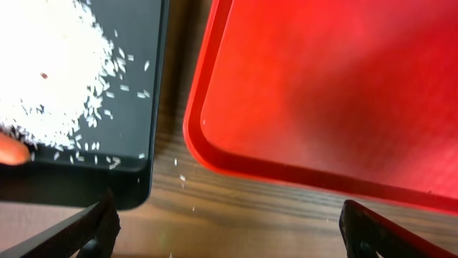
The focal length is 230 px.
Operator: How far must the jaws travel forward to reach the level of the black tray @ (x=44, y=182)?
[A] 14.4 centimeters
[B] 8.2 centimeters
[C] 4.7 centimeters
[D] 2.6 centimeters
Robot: [B]
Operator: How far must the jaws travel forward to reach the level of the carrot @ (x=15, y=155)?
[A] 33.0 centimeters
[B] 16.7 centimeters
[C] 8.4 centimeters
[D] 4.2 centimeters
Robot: [C]
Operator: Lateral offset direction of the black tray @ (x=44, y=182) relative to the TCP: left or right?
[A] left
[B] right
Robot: [A]
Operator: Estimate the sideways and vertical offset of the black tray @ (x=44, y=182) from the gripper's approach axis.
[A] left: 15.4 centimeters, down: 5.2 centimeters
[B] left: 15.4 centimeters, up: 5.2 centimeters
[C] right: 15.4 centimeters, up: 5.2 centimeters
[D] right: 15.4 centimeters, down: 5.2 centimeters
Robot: [A]
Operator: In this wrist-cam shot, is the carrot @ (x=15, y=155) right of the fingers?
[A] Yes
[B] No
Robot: [B]
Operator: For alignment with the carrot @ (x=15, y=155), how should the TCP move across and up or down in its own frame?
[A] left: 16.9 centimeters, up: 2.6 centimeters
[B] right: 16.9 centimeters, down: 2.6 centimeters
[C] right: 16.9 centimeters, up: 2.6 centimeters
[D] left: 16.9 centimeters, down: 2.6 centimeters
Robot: [D]
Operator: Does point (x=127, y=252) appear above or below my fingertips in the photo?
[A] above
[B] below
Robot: [B]
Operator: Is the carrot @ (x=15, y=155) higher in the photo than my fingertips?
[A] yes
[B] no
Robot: [A]
